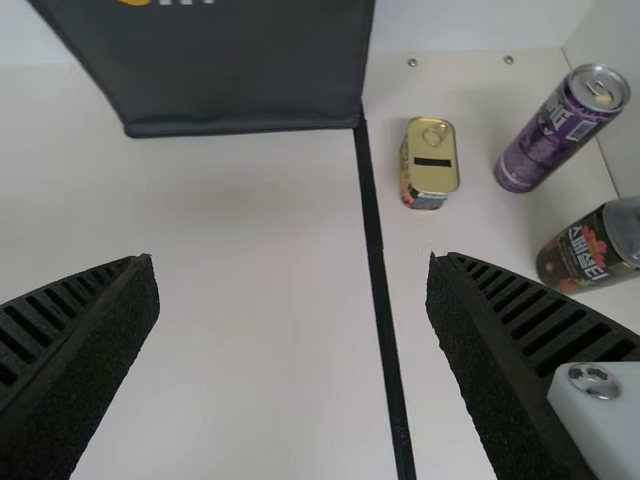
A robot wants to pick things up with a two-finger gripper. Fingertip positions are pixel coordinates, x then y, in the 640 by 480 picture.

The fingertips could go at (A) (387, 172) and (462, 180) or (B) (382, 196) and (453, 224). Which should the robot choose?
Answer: A

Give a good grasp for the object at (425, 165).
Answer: [[388, 165], [461, 167]]

